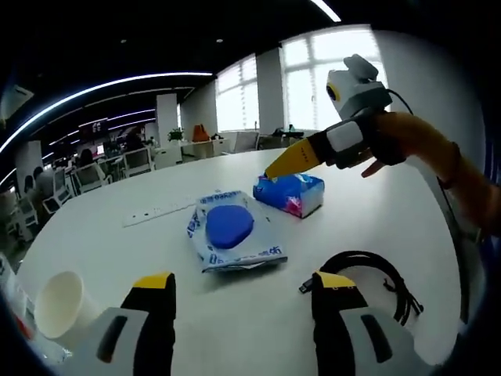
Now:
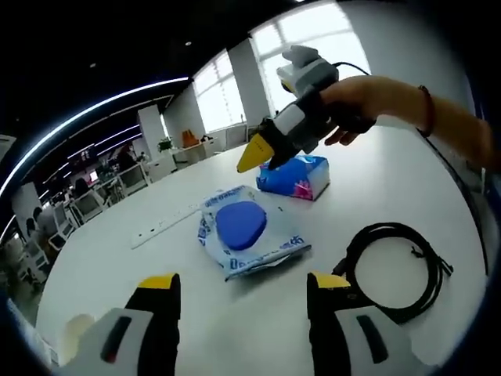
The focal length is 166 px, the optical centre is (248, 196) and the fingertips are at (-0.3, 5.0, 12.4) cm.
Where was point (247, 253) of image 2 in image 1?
[228, 252]
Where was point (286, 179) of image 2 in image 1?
[280, 193]
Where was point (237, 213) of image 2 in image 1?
[227, 215]
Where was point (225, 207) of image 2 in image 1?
[218, 207]
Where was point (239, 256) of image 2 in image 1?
[220, 254]
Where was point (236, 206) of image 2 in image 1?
[227, 208]
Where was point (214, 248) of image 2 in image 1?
[199, 242]
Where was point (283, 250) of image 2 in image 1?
[260, 256]
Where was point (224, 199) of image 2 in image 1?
[219, 199]
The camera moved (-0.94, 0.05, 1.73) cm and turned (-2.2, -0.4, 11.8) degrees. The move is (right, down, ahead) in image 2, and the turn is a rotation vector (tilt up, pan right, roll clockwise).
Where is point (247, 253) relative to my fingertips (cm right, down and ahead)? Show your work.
In image 1: (228, 252)
Lens distortion: small
Corrected for the turn = (228, 252) rotated by (2.2, 0.4, -11.8) degrees = (240, 248)
Disparity in x = 240 - 247 = -7 px, too small to triangulate
Depth by eye ~ 19.7 cm
Right of the camera ~ -0.1 cm
Down from the camera ~ 7.0 cm
From the fingertips = (right, down, depth) - fingertips = (-0.1, 7.0, 19.7) - (-0.3, 5.0, 12.4) = (0.2, 2.0, 7.3) cm
If I closed now, would that point be between the fingertips? no
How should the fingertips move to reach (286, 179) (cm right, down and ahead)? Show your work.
In image 1: (280, 193)
Lens distortion: small
Corrected for the turn = (280, 193) rotated by (2.2, 0.4, -11.8) degrees = (279, 180)
Disparity in x = 279 - 286 = -7 px, too small to triangulate
Depth by eye ~ 31.5 cm
Right of the camera = (x - centre x) * depth / focal length = (286 - 248) * 31.5 / 166 = 7.2 cm
Down from the camera = (y - centre y) * depth / focal length = (179 - 196) * 31.5 / 166 = -3.2 cm
From the fingertips = (right, down, depth) - fingertips = (7.2, -3.2, 31.5) - (-0.3, 5.0, 12.4) = (7.5, -8.2, 19.1) cm
If I closed now, would that point be between the fingertips? no
